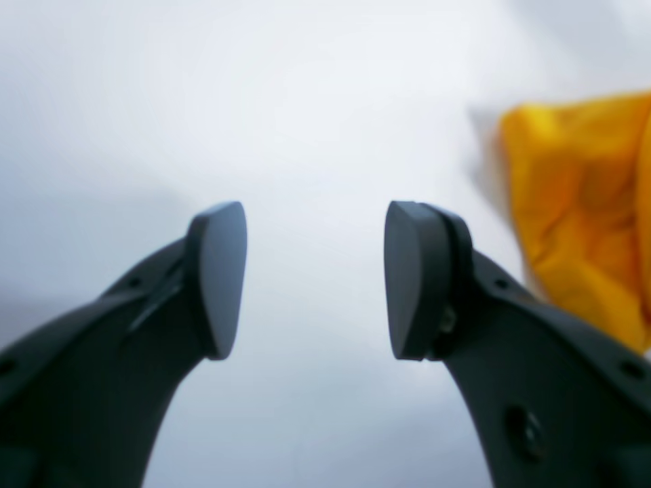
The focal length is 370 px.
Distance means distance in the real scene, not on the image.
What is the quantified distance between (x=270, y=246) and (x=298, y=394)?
0.075 meters

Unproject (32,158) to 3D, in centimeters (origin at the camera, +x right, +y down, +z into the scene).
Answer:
(-13.4, -3.9, 16.7)

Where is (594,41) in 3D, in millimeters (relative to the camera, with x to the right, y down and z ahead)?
(195, -147, 265)

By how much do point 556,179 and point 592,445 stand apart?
202 millimetres

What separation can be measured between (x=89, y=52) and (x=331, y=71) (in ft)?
0.403

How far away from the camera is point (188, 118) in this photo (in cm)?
18.8

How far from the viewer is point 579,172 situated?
218mm

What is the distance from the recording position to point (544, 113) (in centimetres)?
21.5

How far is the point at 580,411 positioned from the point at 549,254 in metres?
0.193

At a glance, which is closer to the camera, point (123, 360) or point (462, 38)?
point (123, 360)

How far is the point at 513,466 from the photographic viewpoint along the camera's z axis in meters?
0.071

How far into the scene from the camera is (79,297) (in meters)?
0.165

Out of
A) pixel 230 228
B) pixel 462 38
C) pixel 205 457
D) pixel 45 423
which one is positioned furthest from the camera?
pixel 462 38

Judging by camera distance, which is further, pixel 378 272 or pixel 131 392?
pixel 378 272

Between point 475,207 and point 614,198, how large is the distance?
9.0 centimetres

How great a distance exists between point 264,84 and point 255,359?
14.5 centimetres

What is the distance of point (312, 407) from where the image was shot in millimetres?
184

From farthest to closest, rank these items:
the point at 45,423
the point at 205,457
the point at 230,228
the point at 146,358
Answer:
the point at 205,457, the point at 230,228, the point at 146,358, the point at 45,423

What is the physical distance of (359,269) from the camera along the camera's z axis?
0.200m

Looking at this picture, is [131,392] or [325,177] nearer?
[131,392]

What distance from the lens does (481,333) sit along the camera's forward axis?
0.260 feet

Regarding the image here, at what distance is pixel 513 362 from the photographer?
7.1cm

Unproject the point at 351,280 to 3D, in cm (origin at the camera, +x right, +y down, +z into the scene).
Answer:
(1.4, 1.9, 19.8)
